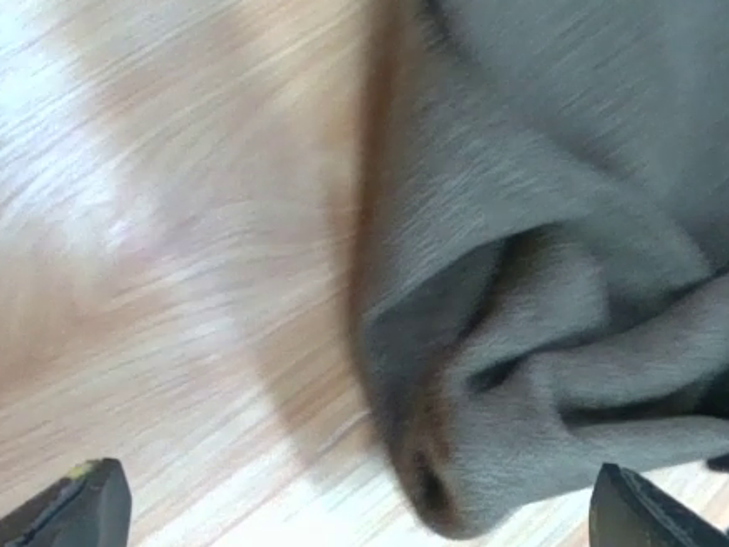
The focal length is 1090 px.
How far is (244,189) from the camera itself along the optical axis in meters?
0.184

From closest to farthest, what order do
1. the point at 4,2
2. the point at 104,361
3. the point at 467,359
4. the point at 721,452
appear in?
the point at 4,2 → the point at 104,361 → the point at 467,359 → the point at 721,452

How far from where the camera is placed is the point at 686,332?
231mm

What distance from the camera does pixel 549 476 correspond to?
0.211 meters

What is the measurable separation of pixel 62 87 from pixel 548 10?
0.101m

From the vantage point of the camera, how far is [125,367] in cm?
17.7

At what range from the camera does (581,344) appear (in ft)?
0.729

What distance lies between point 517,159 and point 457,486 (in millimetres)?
63

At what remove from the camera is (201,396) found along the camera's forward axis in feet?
0.612

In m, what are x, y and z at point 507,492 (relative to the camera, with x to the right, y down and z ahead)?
(0.028, 0.043, 0.209)

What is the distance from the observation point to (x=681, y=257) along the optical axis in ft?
0.787

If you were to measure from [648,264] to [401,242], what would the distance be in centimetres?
6.5

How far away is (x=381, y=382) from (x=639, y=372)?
0.182 ft

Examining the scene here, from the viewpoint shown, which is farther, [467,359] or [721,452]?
[721,452]

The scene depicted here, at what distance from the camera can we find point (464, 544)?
0.779ft

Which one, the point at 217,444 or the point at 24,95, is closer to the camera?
the point at 24,95

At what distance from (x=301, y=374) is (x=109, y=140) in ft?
0.188

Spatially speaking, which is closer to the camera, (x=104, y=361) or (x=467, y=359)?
(x=104, y=361)

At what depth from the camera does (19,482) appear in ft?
0.554

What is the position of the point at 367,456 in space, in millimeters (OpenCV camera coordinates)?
(1, 37, 214)

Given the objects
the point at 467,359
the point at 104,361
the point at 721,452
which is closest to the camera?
the point at 104,361

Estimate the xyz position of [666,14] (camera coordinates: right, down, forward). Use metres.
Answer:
(0.066, -0.056, 0.241)

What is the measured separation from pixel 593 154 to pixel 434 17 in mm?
52
